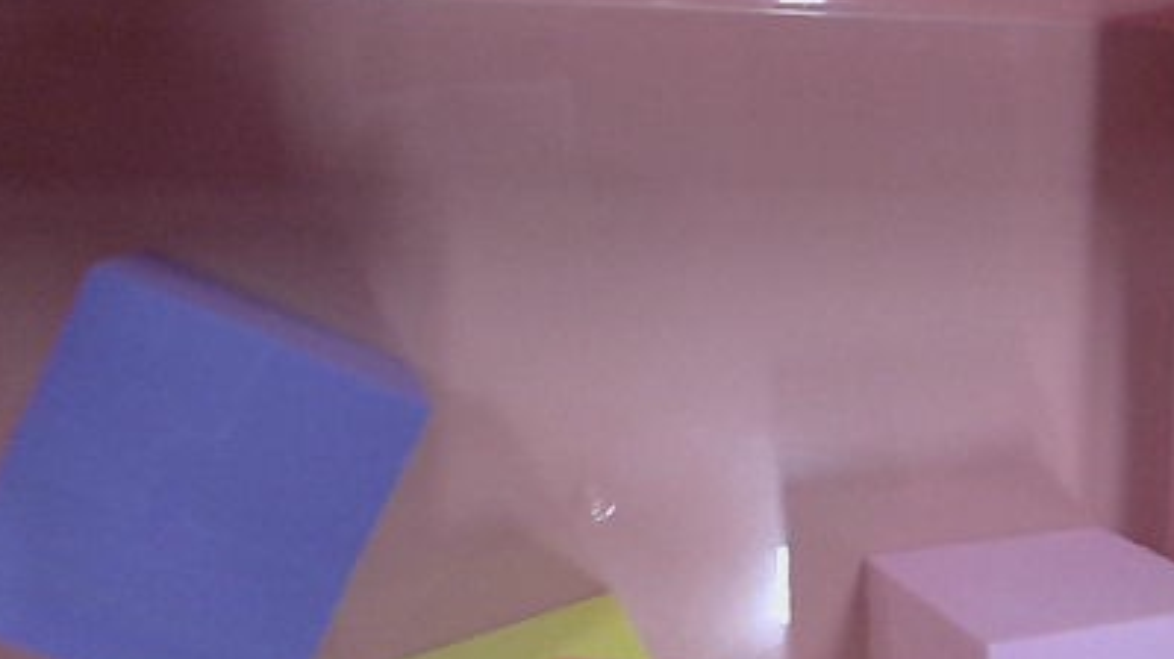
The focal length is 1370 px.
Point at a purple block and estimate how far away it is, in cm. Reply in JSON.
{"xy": [210, 445], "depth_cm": 23.4}
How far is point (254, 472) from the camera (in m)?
0.236
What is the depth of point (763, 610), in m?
0.328
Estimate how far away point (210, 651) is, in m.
0.236
